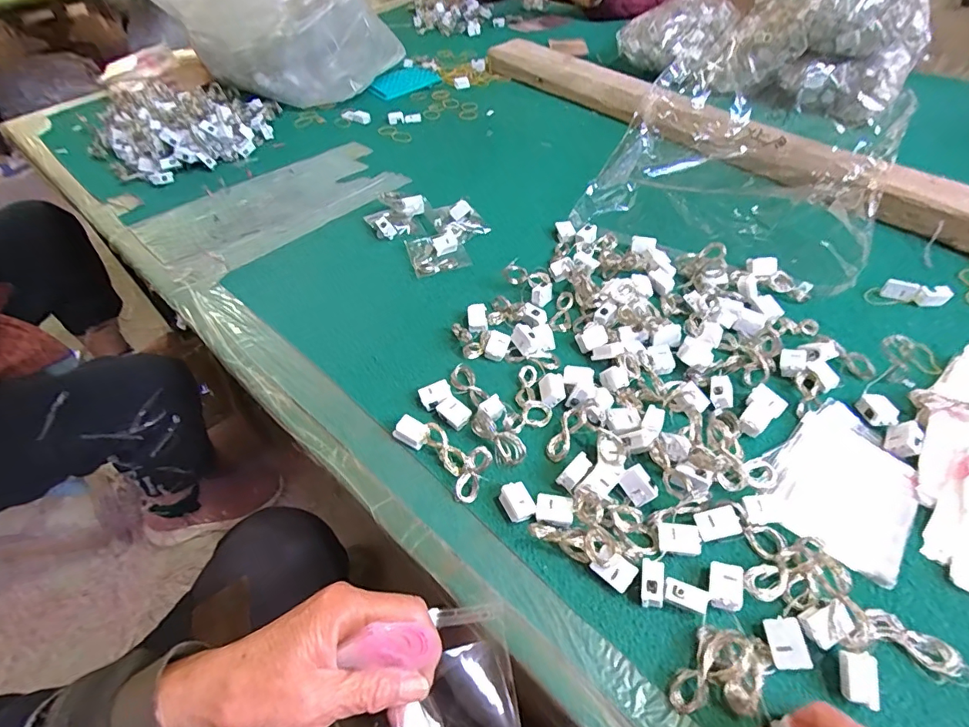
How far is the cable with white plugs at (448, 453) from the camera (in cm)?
39.8
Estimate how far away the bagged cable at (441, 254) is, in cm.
58.2
